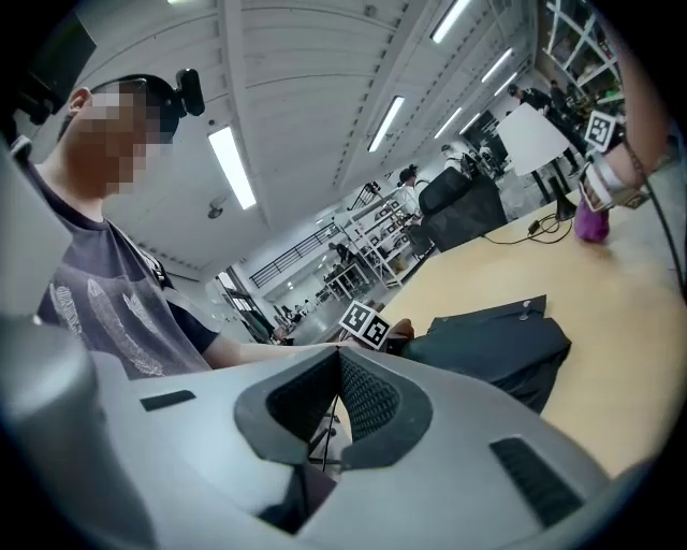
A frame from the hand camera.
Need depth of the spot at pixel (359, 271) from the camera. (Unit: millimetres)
about 3948 millimetres
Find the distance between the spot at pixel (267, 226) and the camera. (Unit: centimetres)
about 347.3 centimetres
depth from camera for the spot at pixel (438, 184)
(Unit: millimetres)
about 825 millimetres
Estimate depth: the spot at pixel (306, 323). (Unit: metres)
about 3.808 metres
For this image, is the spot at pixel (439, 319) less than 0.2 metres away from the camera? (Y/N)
N
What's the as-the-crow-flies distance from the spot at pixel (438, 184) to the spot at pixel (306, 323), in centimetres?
about 377.8 centimetres
